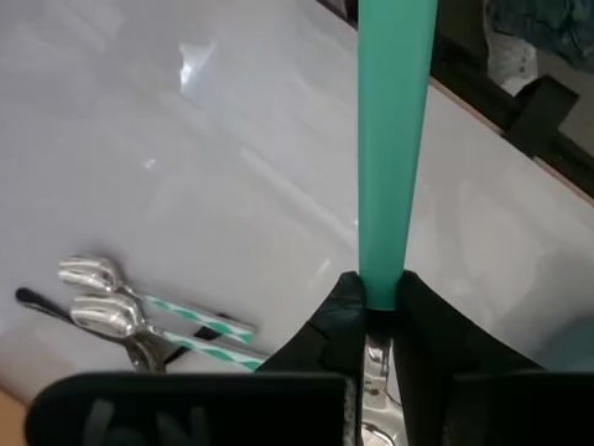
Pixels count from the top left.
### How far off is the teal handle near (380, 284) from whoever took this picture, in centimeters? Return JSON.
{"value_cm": 9.4}

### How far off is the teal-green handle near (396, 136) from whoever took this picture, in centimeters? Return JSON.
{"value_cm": 7.5}

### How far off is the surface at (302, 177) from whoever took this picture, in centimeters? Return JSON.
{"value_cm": 29.3}

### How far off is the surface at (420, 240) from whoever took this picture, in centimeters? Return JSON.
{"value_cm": 27.8}

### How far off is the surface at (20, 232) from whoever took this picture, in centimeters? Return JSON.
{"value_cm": 38.1}

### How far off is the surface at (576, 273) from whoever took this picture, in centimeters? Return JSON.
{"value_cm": 25.2}

